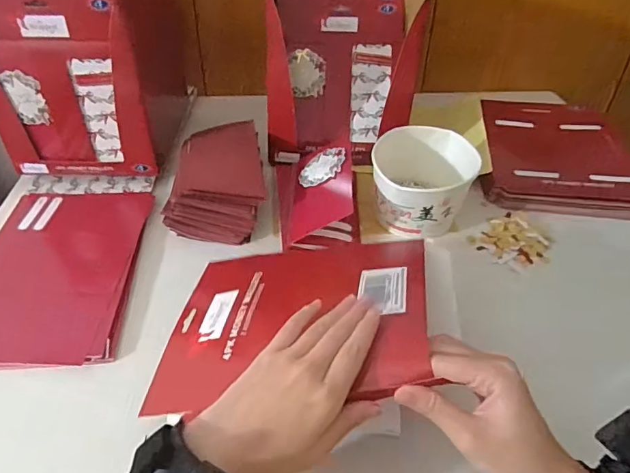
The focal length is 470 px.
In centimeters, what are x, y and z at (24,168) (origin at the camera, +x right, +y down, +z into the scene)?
(-39.9, -9.4, 63.2)

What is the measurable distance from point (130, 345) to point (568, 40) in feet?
3.053

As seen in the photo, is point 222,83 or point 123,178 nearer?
point 123,178

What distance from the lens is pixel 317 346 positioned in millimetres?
329

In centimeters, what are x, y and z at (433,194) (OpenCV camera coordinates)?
(13.4, -4.8, 54.1)

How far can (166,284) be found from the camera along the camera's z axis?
527 millimetres

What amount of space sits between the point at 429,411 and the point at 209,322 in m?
0.212

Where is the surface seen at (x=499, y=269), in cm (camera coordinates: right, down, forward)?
(21.3, 3.8, 56.3)

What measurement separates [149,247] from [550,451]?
453 millimetres

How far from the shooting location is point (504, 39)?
2.947 ft

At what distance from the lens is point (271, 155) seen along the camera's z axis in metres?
0.705

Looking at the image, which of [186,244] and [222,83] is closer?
[186,244]

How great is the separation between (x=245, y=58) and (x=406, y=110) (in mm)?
406

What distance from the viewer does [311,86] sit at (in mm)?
709

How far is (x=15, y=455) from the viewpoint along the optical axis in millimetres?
447

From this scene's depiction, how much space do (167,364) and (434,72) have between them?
0.756 m

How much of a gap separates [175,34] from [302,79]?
224mm

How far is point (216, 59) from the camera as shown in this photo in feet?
2.967

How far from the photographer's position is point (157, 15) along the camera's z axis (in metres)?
0.702

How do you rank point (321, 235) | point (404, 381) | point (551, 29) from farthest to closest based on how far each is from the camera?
point (551, 29) > point (321, 235) > point (404, 381)

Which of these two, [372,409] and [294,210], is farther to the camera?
[294,210]

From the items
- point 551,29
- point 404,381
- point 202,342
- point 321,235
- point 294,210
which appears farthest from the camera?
point 551,29

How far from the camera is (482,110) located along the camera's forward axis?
2.544ft
